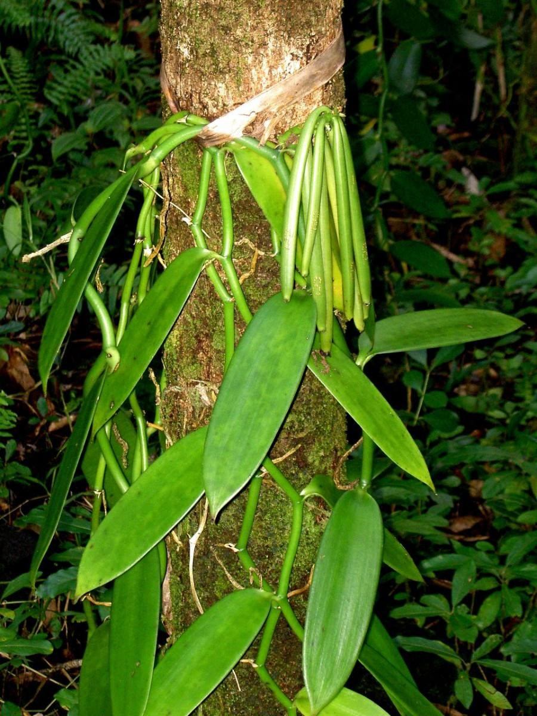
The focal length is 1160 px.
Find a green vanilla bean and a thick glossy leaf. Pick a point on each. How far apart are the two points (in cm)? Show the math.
Green vanilla bean: pixel (343, 219), depth ~ 86.4 cm
Thick glossy leaf: pixel (257, 394), depth ~ 83.2 cm
Offset across the image ~ 14.5 cm
Depth offset = 86.4 - 83.2 = 3.2 cm
Straight-line distance = sqrt(offset across the image**2 + depth offset**2) = sqrt(14.5**2 + 3.2**2) = 14.8 cm
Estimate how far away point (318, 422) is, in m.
0.98
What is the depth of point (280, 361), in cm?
84.3
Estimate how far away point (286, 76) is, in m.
0.88
